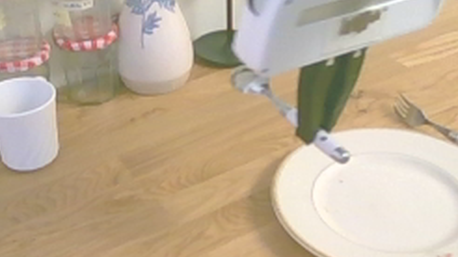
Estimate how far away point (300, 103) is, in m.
0.635
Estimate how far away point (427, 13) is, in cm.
61.7
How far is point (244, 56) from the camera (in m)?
0.538
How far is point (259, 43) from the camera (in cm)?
52.2
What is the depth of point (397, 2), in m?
0.585
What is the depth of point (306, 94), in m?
0.621
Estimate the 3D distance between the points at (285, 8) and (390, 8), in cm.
11.5
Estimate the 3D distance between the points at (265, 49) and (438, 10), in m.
0.185
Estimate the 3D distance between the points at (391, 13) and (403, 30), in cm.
2.8
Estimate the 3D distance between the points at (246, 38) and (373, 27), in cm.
11.8
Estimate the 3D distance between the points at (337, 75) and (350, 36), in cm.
4.8
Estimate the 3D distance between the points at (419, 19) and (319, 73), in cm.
10.3
